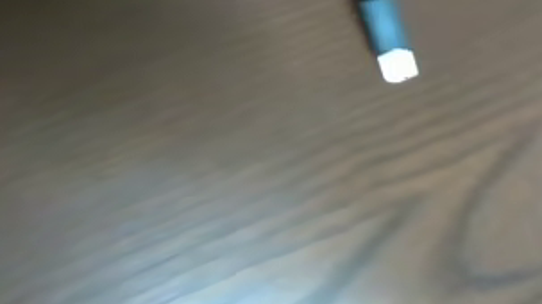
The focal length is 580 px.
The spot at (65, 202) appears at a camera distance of 23.5cm.
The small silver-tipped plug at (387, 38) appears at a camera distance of 26.6cm.
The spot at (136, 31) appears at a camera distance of 24.7cm.
